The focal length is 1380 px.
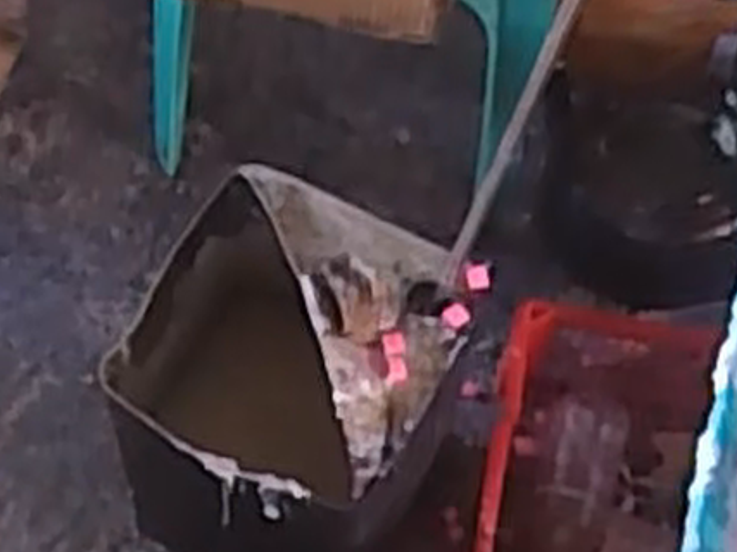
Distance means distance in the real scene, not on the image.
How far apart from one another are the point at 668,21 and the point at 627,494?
525 millimetres

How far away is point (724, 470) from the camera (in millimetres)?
648

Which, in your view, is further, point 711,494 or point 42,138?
point 42,138

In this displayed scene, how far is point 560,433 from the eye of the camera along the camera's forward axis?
57.02 inches

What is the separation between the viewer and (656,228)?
4.706 feet

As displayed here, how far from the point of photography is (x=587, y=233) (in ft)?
4.83

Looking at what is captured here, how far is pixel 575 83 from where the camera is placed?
1.70 metres

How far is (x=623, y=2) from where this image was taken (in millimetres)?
1613

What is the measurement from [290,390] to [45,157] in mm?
428

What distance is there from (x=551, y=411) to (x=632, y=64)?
447 mm

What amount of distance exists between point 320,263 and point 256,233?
0.762ft

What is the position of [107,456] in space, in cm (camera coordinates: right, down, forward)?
(-27.2, 18.9, 142.9)

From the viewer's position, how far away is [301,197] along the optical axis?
3.830 ft

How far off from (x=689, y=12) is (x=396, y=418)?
70.3 centimetres

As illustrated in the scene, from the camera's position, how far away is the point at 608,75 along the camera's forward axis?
168.9cm

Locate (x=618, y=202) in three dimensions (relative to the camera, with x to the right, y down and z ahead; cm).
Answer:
(24.1, -7.4, 144.1)

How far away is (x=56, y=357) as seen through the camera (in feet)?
4.89

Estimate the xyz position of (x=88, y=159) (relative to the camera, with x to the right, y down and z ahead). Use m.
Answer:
(-0.332, -0.139, 1.618)

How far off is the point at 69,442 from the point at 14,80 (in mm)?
503
